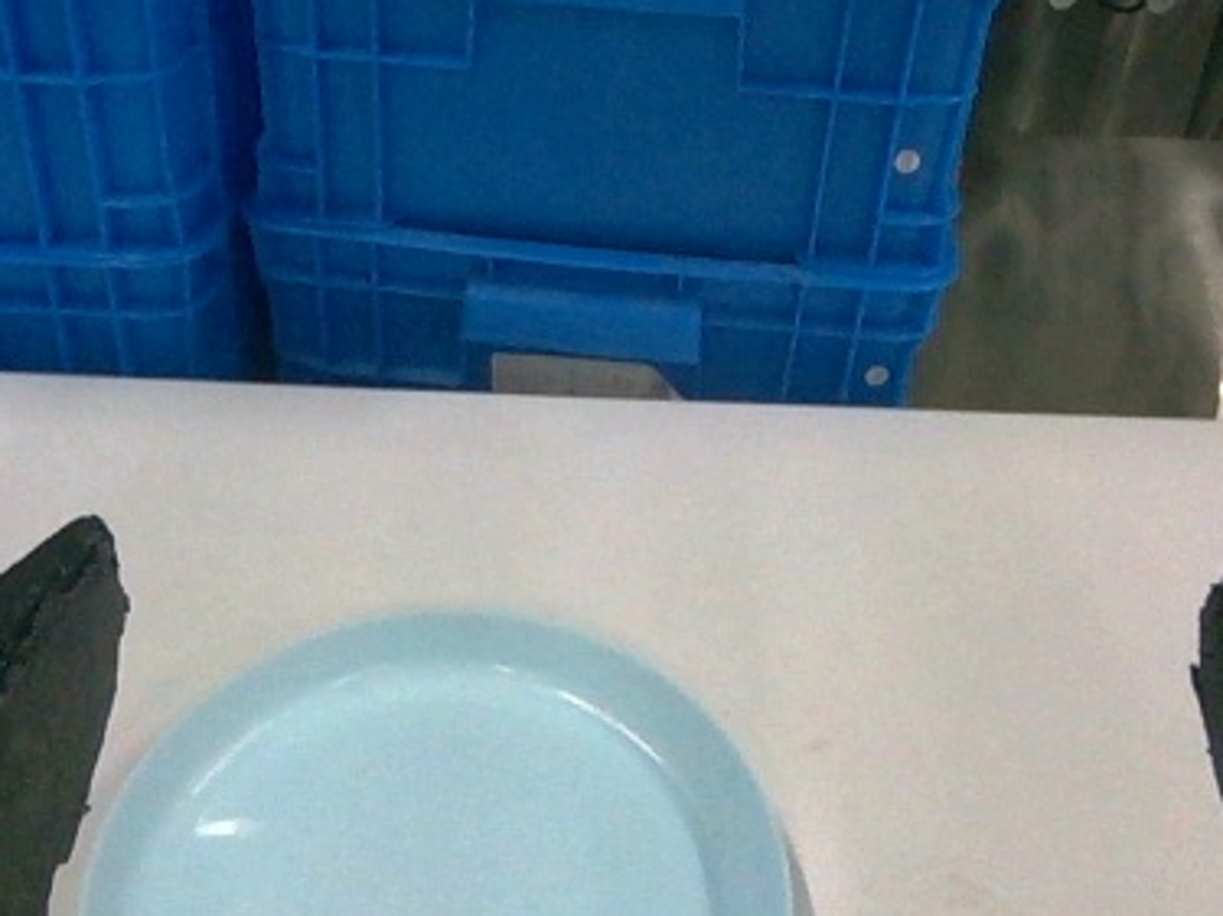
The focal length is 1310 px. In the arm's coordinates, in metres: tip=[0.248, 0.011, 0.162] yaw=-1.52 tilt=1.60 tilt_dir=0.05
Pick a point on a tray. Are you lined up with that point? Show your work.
Tray: at (445, 852)
Where the gripper would land if lowered straight down: below the picture
Error right in the picture ≈ -0.030 m
Error up in the picture ≈ 0.167 m
Picture right, in the arm's axes = (cos(yaw), sin(yaw)) = (cos(-1.52), sin(-1.52)) = (0.051, -0.999)
Picture up, in the arm's axes = (-sin(yaw), cos(yaw)) = (0.999, 0.051)
Move = error right × picture right + error up × picture up = -0.030 × (0.051, -0.999) + 0.167 × (0.999, 0.051) = (0.165, 0.038) m
New position = tip + move = (0.248, 0.011) + (0.165, 0.038) = (0.413, 0.049) m
Length of the move = √(0.165² + 0.038²) = 0.169 m
Lined up (within 0.02 m)? 0.169 ≥ 0.02, so no
